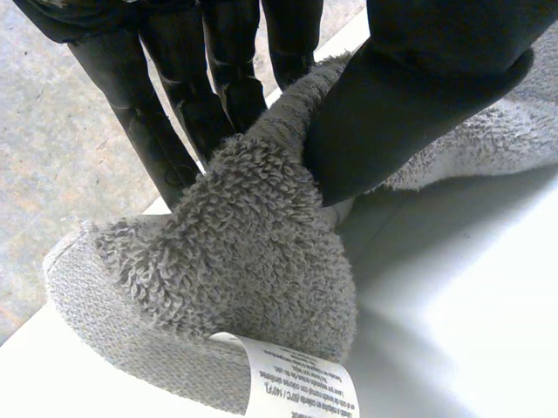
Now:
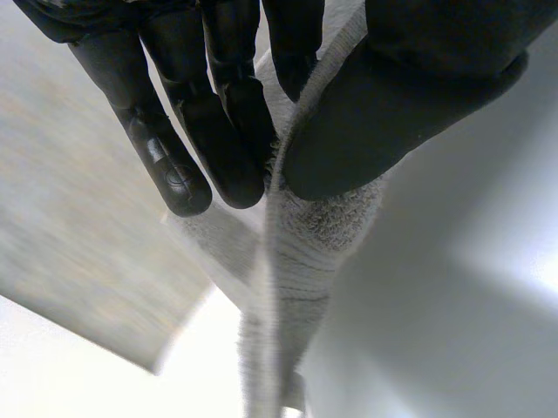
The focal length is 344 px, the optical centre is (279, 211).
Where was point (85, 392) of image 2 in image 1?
out of view
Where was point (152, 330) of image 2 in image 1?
out of view
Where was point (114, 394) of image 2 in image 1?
out of view
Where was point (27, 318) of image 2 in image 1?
out of view
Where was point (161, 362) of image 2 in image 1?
out of view
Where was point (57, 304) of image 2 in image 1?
out of view
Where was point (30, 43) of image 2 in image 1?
out of view
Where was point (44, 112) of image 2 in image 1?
out of view
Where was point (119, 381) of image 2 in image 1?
out of view
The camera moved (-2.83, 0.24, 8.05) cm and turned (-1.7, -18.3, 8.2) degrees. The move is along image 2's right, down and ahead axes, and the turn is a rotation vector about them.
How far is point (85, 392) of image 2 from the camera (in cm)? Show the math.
Match in image 1: out of view, so can't triangulate
Depth: about 49.4 cm
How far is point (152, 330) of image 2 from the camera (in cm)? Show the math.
Match in image 1: out of view, so can't triangulate
Depth: about 63.5 cm
